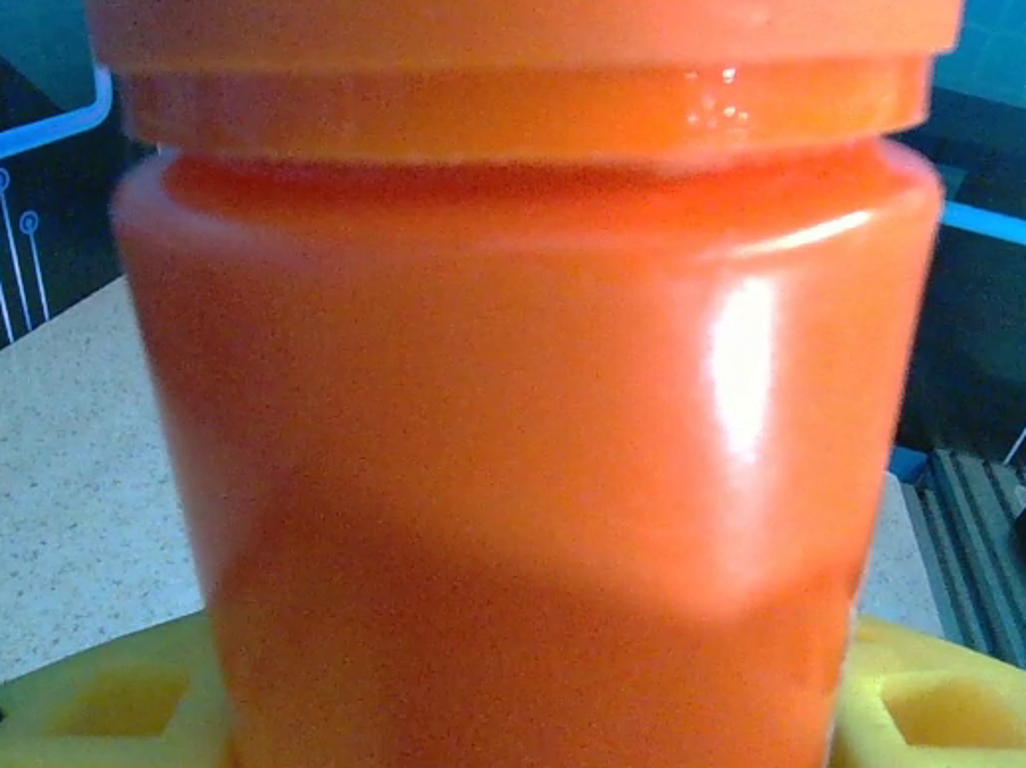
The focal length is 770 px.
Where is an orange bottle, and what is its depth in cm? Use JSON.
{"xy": [527, 256], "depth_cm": 4.2}
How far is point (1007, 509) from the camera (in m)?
0.63
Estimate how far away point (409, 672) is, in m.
0.05
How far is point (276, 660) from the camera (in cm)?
5.5
